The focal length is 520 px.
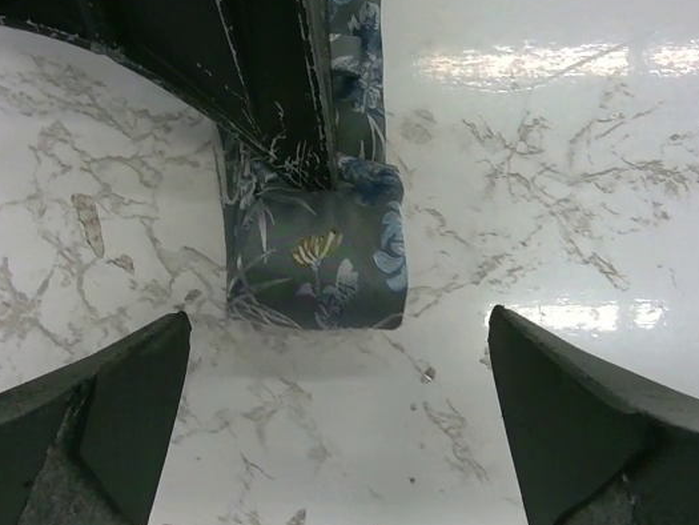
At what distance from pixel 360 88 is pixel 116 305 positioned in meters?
0.13

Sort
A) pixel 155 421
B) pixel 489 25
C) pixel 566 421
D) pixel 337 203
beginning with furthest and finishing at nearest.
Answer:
pixel 489 25 → pixel 337 203 → pixel 155 421 → pixel 566 421

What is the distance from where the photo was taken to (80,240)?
209mm

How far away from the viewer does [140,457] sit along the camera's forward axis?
0.11 meters

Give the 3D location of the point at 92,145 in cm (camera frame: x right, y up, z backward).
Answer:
(-10.2, 4.6, -20.4)

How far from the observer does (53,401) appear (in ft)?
0.27

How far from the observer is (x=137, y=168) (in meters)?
0.20

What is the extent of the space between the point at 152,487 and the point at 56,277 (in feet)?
0.41

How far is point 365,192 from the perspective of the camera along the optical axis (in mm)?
170

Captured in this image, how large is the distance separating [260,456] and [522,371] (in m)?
0.13

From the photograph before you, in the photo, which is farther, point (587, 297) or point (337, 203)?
point (587, 297)

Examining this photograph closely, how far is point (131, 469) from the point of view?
4.25 inches

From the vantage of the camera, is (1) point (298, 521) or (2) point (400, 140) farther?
(1) point (298, 521)

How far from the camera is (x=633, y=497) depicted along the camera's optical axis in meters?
0.08

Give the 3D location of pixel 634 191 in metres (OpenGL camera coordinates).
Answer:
(0.105, 0.026, -0.193)

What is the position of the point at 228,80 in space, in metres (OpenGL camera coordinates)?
(-0.037, 0.056, -0.160)

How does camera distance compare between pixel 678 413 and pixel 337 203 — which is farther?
pixel 337 203

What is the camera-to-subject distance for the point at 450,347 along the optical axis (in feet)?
0.67

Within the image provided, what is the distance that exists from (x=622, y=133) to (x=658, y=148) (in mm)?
14

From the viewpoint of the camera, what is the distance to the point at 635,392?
0.295 ft

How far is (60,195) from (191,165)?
0.183ft

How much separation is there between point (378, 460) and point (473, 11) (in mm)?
176

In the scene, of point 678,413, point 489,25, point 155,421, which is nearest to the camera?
point 678,413
